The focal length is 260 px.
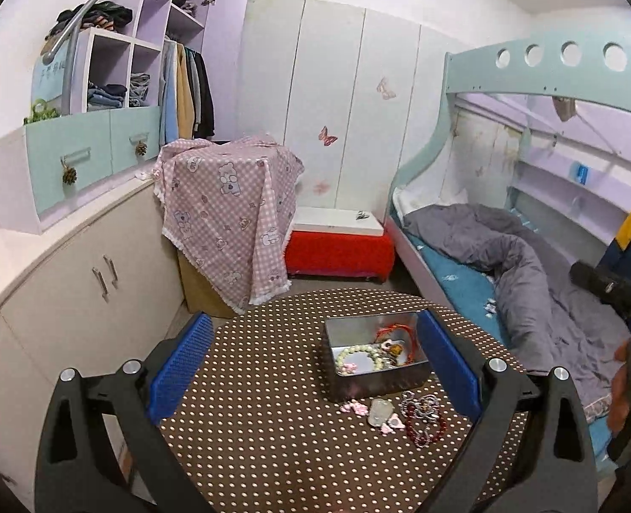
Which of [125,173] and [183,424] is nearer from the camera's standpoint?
[183,424]

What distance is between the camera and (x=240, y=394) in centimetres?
28.6

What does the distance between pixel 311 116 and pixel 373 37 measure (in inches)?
27.51

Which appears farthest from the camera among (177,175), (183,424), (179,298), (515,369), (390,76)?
(390,76)

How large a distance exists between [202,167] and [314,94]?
3.035 ft

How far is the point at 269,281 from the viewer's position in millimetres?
1049

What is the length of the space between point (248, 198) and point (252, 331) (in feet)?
2.296

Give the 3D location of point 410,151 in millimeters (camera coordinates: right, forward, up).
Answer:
(652, 1606, 709)

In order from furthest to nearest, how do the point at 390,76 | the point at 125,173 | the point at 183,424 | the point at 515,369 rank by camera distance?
the point at 390,76 > the point at 125,173 > the point at 515,369 > the point at 183,424

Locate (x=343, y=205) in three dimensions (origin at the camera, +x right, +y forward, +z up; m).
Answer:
(0.195, 1.789, 0.351)

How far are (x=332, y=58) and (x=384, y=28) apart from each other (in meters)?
0.437

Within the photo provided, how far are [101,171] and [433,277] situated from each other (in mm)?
1413

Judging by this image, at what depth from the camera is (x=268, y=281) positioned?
1.045 m

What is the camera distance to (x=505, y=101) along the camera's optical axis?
3.415 feet

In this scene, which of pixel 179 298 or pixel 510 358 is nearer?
pixel 510 358

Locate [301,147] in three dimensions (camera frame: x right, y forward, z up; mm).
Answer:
(-92, 1573, 693)

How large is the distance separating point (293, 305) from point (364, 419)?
0.764ft

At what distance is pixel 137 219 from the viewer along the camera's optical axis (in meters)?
0.765

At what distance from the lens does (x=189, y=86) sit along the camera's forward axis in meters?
0.962

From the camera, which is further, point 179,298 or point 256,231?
point 179,298

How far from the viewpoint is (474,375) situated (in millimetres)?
65

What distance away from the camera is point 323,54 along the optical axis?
126.0 cm

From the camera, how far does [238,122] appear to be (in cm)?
144.4
